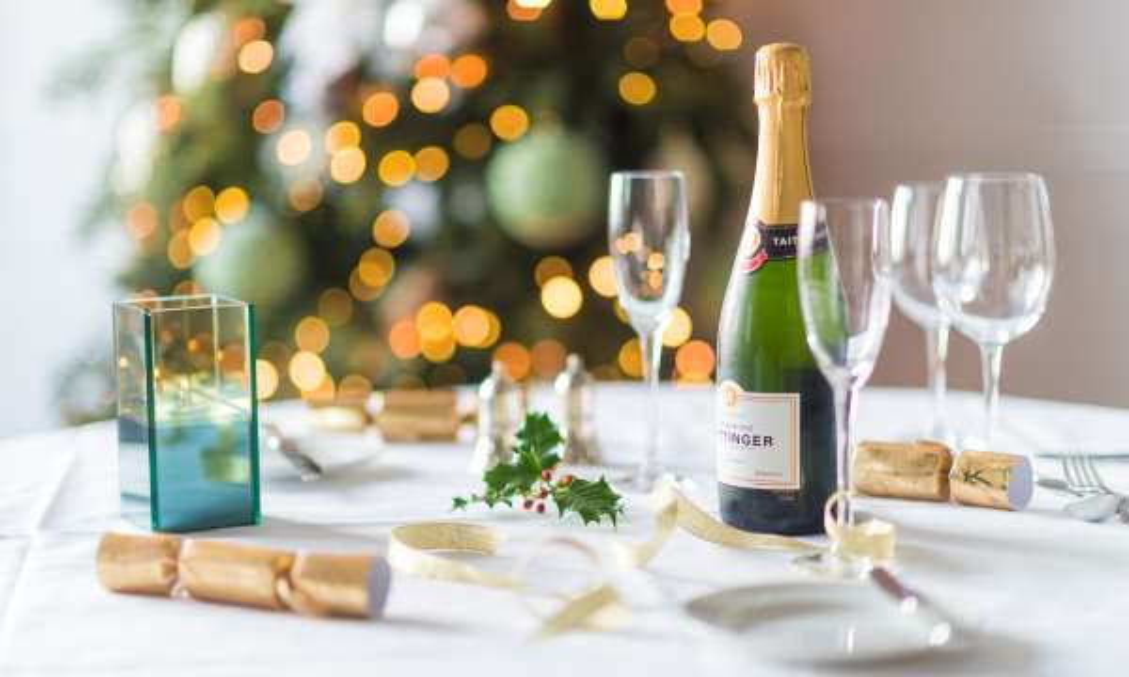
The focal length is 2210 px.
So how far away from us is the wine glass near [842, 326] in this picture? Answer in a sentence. I'd say 4.2 feet.
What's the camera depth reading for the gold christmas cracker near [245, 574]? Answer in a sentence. It's 4.2 feet away.
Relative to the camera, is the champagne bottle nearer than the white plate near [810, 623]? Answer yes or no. no
